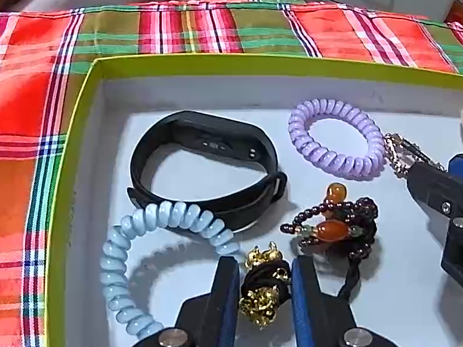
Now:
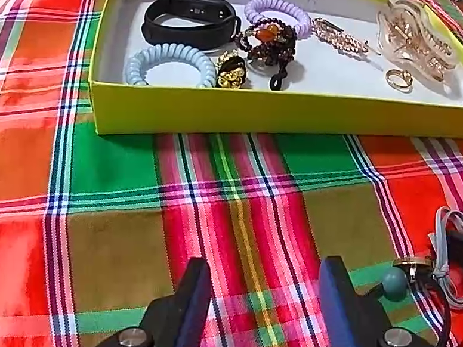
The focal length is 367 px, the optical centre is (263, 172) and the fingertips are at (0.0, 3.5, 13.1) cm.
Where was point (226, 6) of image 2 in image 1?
[260, 142]
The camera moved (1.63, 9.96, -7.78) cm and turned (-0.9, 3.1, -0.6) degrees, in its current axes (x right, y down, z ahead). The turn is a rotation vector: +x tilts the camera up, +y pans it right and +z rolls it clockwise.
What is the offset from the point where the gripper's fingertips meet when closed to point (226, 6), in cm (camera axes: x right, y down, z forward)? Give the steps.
Same point in image 1: (260, 142)
Lens distortion: too large to triangulate
Depth by eye ≈ 23.6 cm
Right of the camera ≈ -2.6 cm
Down from the camera ≈ -11.5 cm
Offset = (right, down, depth) - fingertips = (-2.6, -11.5, 23.6) - (0.0, 3.5, 13.1) = (-2.6, -15.0, 10.5) cm
Between the fingers? no
